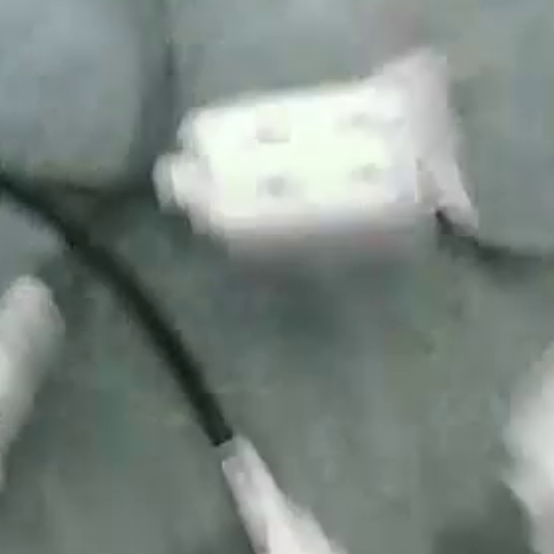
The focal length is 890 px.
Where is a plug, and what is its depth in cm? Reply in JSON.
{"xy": [340, 163], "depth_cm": 20.3}
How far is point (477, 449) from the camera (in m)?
0.230
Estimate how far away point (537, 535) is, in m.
0.234
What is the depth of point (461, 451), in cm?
22.9
